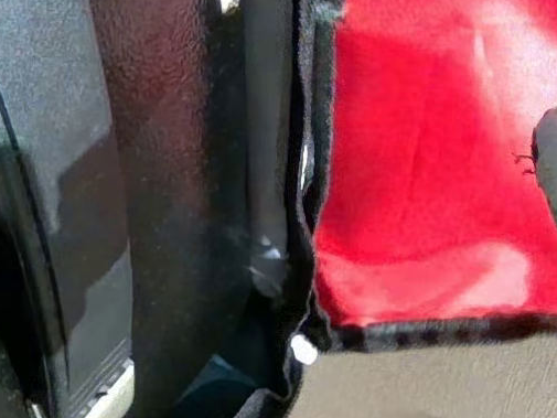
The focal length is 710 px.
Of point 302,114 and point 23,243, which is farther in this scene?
point 302,114

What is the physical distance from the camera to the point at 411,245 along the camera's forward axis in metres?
0.265

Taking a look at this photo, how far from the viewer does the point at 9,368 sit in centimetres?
15.3

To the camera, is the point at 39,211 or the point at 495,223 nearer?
the point at 39,211

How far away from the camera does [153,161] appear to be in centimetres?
18.2

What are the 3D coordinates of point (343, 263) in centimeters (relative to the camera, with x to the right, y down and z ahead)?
(2.3, 2.0, 27.2)

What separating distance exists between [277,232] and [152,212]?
0.070 metres

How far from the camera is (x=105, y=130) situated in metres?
0.128

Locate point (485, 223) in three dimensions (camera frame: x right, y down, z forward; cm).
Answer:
(7.1, 0.5, 25.7)

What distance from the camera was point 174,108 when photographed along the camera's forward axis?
18.3 cm

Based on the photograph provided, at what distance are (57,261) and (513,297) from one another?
0.626ft

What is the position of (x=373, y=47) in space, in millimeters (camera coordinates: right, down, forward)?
(29, -51, 225)

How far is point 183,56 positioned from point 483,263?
5.68 inches

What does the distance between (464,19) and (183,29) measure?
9.2 centimetres

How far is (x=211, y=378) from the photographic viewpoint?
0.264 metres

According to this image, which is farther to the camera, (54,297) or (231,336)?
(231,336)

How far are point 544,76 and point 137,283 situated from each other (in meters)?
0.140

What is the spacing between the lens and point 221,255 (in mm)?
239

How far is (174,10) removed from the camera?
6.55 inches

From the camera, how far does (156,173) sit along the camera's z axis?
185 mm
